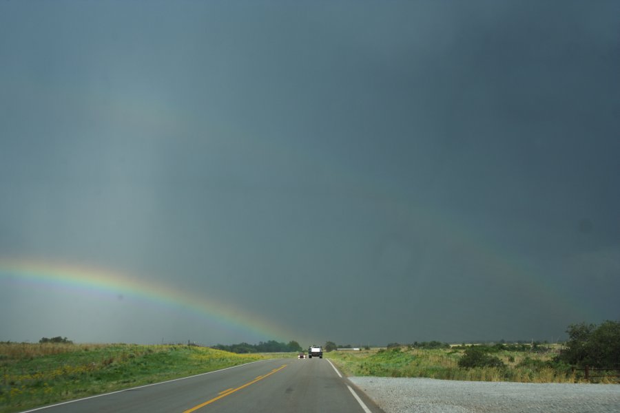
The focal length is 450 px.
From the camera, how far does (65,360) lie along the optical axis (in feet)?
149

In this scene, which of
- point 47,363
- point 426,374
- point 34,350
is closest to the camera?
point 426,374

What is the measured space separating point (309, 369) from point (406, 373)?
9095mm

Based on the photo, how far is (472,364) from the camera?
37656 mm

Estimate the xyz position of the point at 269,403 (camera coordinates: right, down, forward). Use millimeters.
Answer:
(-1367, 6673, 15328)

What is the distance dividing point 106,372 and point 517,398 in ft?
89.4

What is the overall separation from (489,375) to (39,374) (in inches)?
1145

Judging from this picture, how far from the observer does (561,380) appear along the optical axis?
28.8 m

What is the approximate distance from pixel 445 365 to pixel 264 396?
28845mm

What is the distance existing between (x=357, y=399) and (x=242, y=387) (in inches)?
254

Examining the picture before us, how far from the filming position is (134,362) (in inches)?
1649

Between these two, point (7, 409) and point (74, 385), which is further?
point (74, 385)

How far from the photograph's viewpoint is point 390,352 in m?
78.2

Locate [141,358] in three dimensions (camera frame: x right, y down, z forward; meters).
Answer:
(-17.35, 15.72, 46.53)

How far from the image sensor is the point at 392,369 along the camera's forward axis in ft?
118

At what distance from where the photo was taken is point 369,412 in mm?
13406

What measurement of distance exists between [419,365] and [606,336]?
51.3ft

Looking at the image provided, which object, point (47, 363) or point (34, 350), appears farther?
point (34, 350)

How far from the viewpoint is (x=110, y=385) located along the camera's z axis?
76.5 feet

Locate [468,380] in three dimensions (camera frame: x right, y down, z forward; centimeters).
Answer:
(1033, 1132, 2939)

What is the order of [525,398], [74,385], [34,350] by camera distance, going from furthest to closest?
1. [34,350]
2. [74,385]
3. [525,398]

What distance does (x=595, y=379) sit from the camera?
1206 inches

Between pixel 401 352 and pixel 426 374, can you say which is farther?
pixel 401 352
